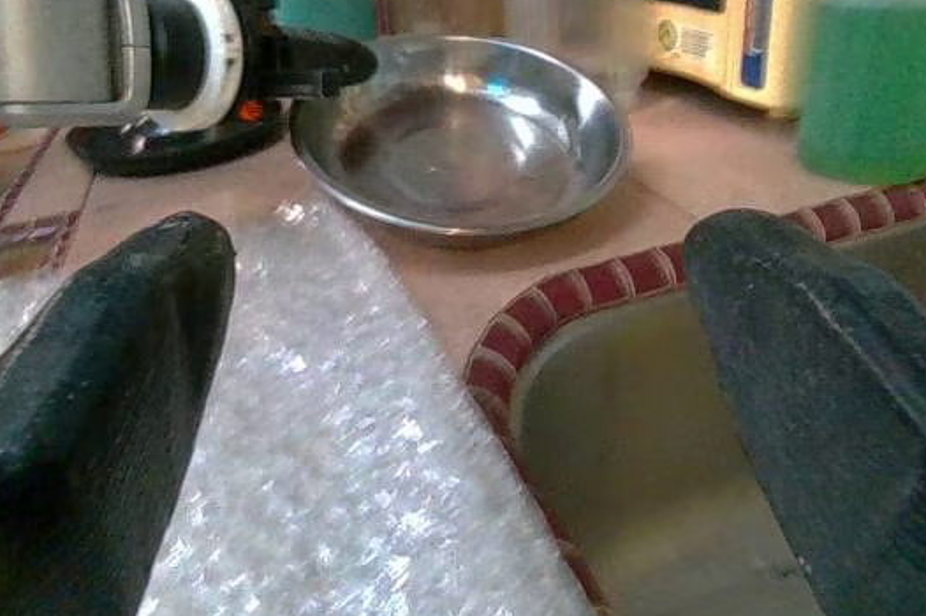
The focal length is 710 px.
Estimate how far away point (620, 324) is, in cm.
27.9
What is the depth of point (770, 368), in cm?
7.8
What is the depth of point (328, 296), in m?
0.257
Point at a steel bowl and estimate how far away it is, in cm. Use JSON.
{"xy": [474, 141], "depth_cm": 38.2}
